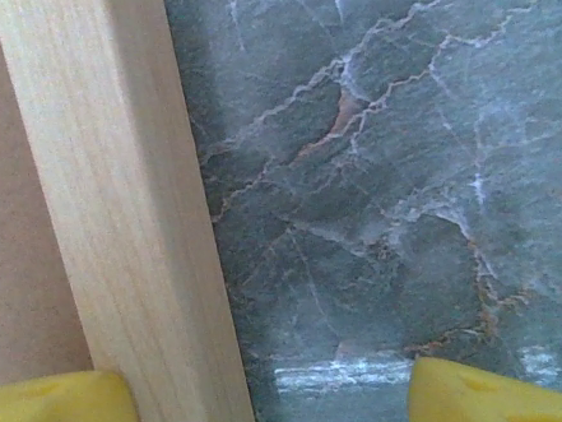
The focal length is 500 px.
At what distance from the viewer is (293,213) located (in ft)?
0.324

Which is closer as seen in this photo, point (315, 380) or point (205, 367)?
point (205, 367)

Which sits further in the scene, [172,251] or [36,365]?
[36,365]

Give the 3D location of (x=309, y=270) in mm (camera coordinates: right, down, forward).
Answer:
(6, 12, 102)

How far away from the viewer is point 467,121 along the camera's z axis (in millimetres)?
90

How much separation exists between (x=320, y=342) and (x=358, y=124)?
4.6 centimetres

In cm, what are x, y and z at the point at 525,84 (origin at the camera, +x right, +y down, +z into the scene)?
(4.2, -2.2, 8.7)

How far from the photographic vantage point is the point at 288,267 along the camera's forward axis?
4.02 inches

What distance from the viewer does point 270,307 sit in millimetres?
105

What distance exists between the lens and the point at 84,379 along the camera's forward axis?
83mm

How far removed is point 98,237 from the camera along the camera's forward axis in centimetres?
7.7

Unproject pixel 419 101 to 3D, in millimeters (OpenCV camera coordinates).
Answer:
(25, -20, 90)

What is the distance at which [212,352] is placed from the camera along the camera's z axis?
88mm

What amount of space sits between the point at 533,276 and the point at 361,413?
0.149ft

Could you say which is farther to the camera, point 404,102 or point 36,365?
point 36,365

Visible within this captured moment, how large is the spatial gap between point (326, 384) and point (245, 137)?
0.182ft

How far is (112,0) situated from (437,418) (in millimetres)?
82

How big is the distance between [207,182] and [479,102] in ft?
0.172

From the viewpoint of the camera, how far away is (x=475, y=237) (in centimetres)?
9.5

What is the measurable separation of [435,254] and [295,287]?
1.11 inches

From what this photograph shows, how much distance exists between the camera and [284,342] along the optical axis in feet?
0.352
